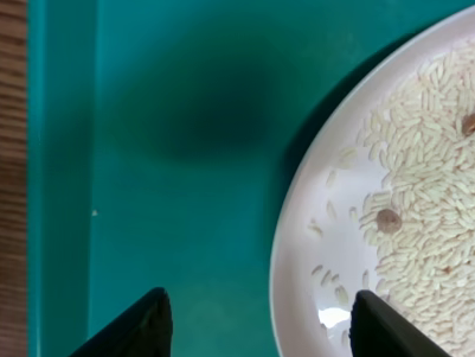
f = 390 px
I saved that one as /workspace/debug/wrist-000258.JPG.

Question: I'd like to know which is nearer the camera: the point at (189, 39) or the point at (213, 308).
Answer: point at (189, 39)

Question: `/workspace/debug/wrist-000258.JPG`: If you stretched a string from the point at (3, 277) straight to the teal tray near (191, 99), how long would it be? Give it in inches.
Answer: 4.1

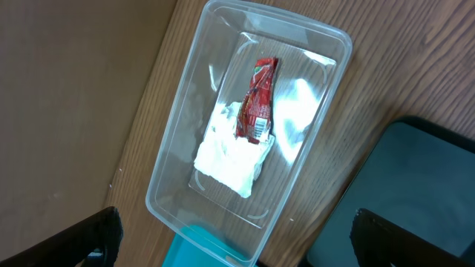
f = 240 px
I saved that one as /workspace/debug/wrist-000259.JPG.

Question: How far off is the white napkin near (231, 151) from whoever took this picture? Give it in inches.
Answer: 15.1

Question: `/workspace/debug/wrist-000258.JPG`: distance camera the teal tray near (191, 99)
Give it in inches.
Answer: 5.5

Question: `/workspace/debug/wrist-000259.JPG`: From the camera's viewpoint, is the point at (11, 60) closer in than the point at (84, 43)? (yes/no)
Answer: yes

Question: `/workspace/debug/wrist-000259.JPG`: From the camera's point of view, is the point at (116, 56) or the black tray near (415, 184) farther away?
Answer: point at (116, 56)

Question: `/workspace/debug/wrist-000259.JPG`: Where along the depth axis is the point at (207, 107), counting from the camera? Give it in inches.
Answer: 16.1

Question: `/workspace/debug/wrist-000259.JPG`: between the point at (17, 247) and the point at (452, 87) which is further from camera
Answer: point at (17, 247)

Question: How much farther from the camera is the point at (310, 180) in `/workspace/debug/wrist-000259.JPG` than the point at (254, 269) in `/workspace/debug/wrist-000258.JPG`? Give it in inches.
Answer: 8.4

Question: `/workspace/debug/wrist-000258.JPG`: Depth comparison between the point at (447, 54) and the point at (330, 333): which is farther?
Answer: point at (330, 333)

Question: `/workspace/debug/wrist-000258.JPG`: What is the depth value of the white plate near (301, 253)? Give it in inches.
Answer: 5.8

